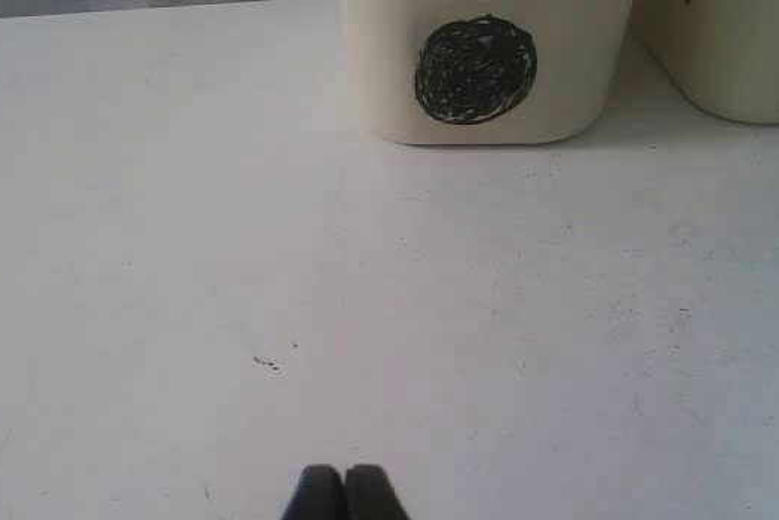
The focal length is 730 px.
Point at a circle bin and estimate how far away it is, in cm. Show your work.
Location: (448, 70)
Edges: (353, 72), (612, 72)
Apparent span = 612 - 353 = 259 px
Actual span ~ 15.1 cm
Distance from the camera = focal length * actual span / apparent span = 730 * 15.1 / 259 = 42.6 cm
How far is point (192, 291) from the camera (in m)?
0.369
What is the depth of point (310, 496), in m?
0.103
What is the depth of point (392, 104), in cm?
44.1
